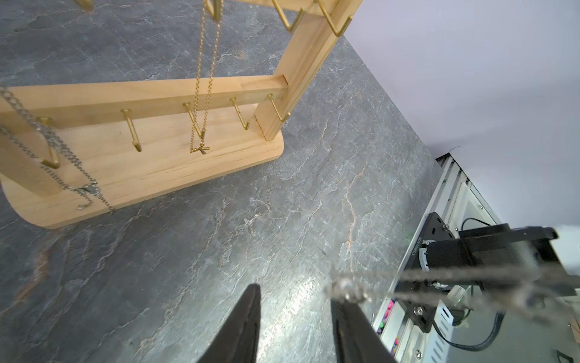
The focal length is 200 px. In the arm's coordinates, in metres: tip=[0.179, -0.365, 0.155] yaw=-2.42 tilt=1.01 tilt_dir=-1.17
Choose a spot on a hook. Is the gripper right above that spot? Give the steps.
Hook: pixel (291, 28)
Spot straight below the gripper: (231, 291)
Gap right in the image ≈ -0.007 m, after correcting for the viewing angle (in raw pixels, the point is right of the landing spot)
Gap up in the image ≈ 0.169 m
Image right, in the arm's axes = (cos(yaw), sin(yaw)) = (cos(-2.42), sin(-2.42)) = (-0.751, -0.661)
Image up, in the arm's axes = (-sin(yaw), cos(yaw)) = (0.661, -0.751)
Move = gap right × image right + gap up × image up = -0.007 × (-0.751, -0.661) + 0.169 × (0.661, -0.751) = (0.117, -0.122) m
Target = tip + move = (0.179, -0.365) + (0.117, -0.122) = (0.296, -0.487) m
Distance to move = √(0.117² + (-0.122)²) = 0.169 m
Lined up (within 0.02 m)? 0.169 ≥ 0.02, so no
